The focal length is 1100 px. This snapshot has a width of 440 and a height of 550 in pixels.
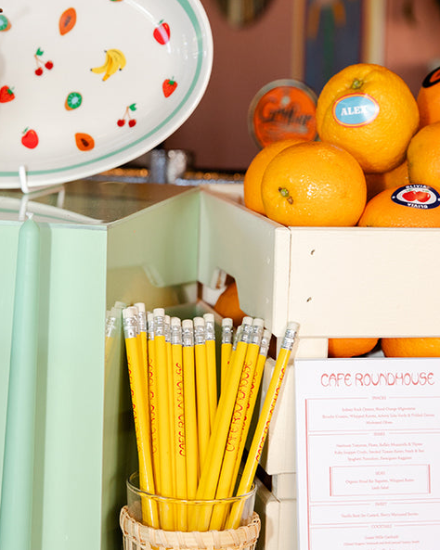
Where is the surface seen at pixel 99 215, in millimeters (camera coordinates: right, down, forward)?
(-102, -50, 930)

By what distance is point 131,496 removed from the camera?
88cm

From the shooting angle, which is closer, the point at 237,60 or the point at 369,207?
the point at 369,207

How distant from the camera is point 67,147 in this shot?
43.1 inches

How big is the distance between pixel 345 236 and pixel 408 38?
233cm

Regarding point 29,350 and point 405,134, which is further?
point 405,134

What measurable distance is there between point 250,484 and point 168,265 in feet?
0.92

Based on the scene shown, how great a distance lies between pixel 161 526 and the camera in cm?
86

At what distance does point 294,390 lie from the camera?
87 centimetres

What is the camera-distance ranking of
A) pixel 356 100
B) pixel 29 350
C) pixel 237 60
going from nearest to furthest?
pixel 29 350, pixel 356 100, pixel 237 60

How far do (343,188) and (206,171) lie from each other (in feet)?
3.81

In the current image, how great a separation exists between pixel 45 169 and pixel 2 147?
5 centimetres

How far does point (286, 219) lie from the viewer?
89 centimetres

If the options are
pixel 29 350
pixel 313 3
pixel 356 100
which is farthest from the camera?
pixel 313 3

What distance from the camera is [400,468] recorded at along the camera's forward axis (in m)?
0.88

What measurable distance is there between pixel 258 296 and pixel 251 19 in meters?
3.47

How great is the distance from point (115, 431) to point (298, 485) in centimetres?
16

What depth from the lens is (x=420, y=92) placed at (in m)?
1.10

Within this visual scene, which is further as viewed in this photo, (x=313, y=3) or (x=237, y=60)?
(x=237, y=60)

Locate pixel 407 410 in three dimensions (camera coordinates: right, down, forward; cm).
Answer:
(15, 11, 88)

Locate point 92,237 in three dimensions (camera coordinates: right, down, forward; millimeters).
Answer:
(-97, -28, 836)

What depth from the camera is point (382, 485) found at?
0.88m

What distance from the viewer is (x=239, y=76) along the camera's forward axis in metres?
4.25
